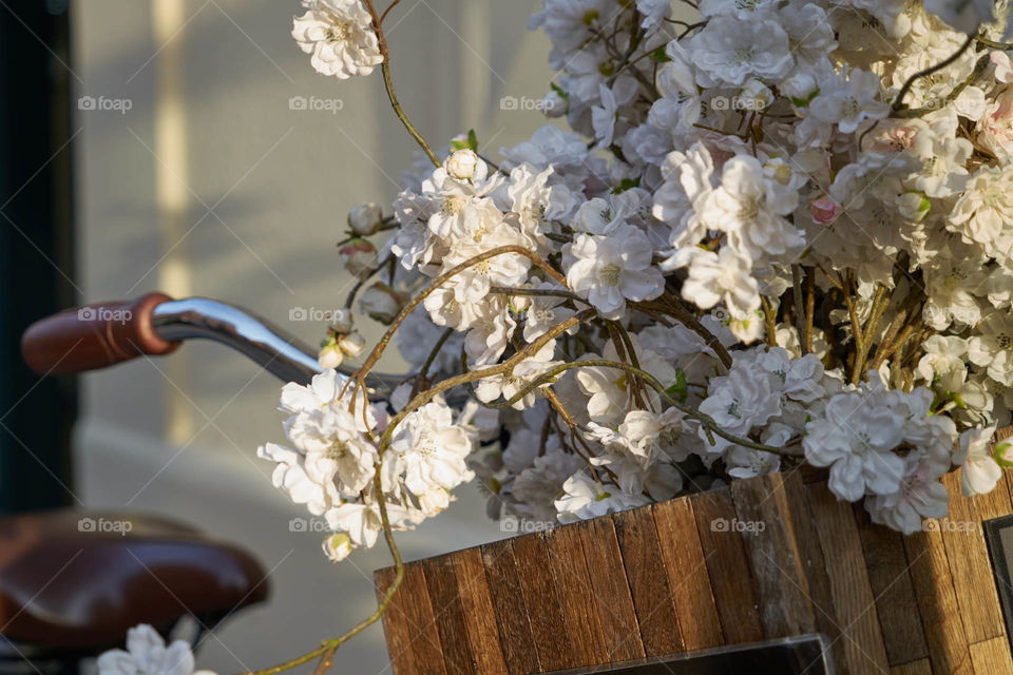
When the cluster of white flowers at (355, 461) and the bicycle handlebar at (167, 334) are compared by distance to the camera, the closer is the cluster of white flowers.
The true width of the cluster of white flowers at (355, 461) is 10.3 cm.
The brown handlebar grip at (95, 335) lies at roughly 97.2 cm from the camera.
